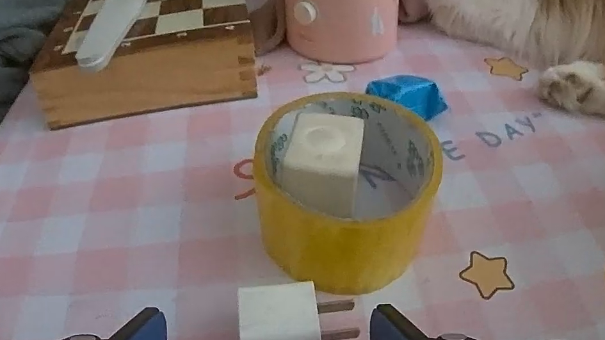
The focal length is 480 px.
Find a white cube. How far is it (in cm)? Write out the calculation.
Pixel: (324, 155)
Opposite edges: (281, 158), (358, 169)
Apparent size = sqrt((358 - 281)**2 + (169 - 158)**2) = 78 px
True size ~ 3.0 cm
Distance from the camera = focal length * true size / apparent size = 480 * 3.0 / 78 = 18.5 cm
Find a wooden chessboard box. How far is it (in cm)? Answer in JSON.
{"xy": [154, 40], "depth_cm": 27.8}
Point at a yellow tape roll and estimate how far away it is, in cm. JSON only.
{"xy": [346, 232], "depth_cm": 17.5}
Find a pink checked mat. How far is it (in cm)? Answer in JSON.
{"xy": [116, 207], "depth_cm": 24.4}
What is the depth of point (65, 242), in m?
0.228
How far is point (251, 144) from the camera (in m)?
0.272
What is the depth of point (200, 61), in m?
0.283
